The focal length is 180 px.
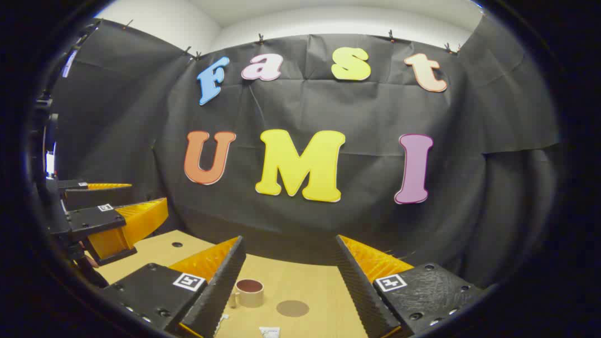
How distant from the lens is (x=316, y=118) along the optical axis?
2.306 ft

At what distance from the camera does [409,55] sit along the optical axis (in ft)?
2.331

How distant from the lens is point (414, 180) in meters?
0.613

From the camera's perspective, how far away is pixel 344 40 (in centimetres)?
76.3

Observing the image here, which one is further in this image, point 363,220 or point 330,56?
point 330,56

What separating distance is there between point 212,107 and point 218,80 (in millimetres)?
208

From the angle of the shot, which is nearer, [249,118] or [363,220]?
[363,220]

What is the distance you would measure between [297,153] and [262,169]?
0.162 metres

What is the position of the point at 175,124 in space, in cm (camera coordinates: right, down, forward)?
(-72.3, -28.6, 81.9)

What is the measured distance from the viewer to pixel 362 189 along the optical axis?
0.638 m

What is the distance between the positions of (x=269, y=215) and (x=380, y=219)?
44.3 centimetres

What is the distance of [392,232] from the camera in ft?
2.015

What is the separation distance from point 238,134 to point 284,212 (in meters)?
0.437

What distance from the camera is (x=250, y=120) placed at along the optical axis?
751 mm

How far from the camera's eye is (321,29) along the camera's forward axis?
2.974 feet

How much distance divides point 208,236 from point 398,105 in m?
1.134

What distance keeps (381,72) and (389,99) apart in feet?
0.647

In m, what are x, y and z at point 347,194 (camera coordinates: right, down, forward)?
(0.175, 0.111, 0.644)

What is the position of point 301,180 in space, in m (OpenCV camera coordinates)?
(0.006, 0.050, 0.674)

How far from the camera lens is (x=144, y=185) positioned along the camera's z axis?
2.453ft
